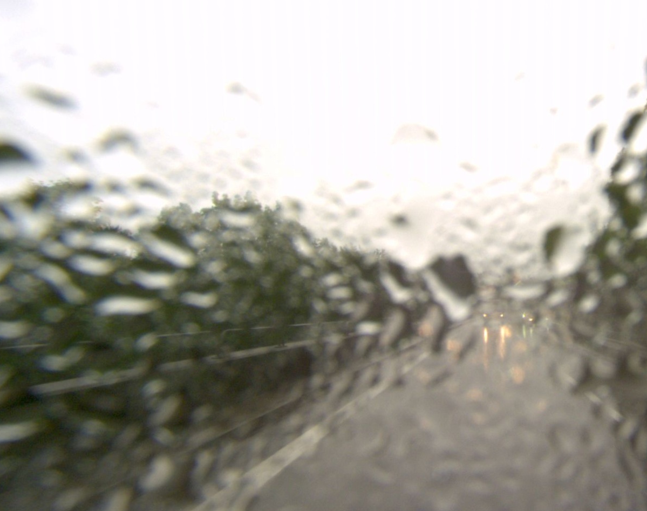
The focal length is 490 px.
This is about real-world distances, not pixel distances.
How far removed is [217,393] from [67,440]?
2.49 meters

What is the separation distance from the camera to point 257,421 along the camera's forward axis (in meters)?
7.14

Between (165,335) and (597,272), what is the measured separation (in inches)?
1155

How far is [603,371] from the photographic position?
10511 mm

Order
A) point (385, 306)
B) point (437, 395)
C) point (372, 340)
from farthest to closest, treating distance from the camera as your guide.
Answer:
point (385, 306), point (372, 340), point (437, 395)

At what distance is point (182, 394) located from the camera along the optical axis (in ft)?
21.6

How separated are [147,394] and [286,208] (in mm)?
28069

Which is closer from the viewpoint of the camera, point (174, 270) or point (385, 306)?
point (174, 270)

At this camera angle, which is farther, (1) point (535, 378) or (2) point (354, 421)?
(1) point (535, 378)

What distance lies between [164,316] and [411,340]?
47.1 feet

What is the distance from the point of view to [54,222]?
22.1 m

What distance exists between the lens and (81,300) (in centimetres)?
2617

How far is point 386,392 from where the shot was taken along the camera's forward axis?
9.93 meters

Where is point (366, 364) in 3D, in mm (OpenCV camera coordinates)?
(1248, 3021, 13623)

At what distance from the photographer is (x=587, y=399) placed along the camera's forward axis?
7.60 m

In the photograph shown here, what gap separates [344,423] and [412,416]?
3.46 feet

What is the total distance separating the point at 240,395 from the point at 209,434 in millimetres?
1266

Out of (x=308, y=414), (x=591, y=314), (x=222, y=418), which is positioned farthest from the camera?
(x=591, y=314)

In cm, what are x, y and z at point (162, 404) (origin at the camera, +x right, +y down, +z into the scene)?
(-174, 174, 622)

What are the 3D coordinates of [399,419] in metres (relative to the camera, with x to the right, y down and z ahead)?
(1.16, 2.51, 7.33)

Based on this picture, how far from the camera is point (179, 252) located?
1243 inches

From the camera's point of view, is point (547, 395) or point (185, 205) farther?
point (185, 205)

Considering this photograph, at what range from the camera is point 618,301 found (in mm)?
25226
